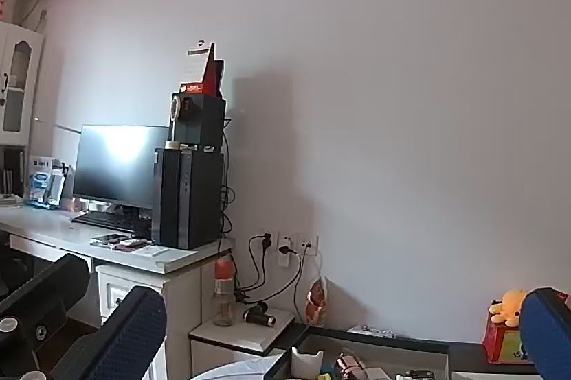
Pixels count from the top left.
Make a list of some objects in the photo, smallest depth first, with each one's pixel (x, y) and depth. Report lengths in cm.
black computer tower: [187, 210], 146.1 cm
black keyboard: [113, 221], 168.5 cm
black computer monitor: [115, 164], 173.7 cm

